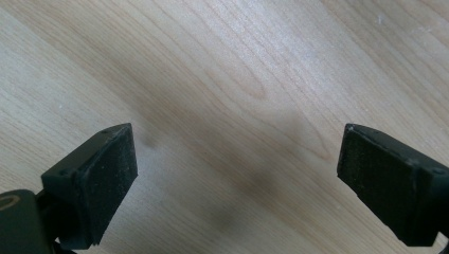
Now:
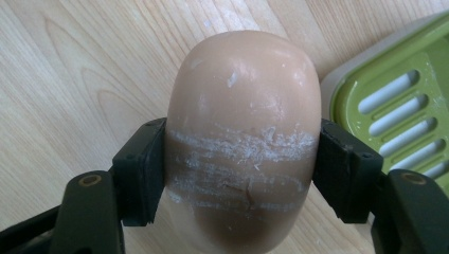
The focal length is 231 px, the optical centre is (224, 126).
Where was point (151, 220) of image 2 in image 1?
on the gripper
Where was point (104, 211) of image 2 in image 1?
on the gripper
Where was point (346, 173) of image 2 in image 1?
on the gripper
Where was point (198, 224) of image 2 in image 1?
out of view
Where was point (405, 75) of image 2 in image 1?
out of view
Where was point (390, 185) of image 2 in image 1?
on the gripper
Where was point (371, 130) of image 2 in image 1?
out of view
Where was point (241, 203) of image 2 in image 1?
out of view
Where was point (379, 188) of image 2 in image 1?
on the gripper
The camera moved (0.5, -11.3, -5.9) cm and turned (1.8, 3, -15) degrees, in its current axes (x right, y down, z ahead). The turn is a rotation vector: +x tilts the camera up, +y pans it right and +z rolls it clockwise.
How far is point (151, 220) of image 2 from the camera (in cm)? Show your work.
Same point in image 1: it moves with the camera, so can't triangulate
Estimated depth ≈ 7.4 cm
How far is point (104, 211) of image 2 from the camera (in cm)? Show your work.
Same point in image 1: it moves with the camera, so can't triangulate
Estimated depth ≈ 5.5 cm
